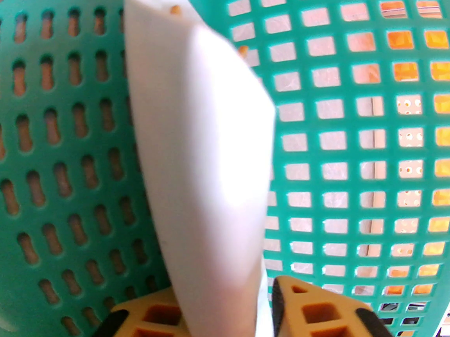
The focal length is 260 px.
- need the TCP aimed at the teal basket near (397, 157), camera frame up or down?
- Up.
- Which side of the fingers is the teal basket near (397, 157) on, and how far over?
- 2.5 in to the right.
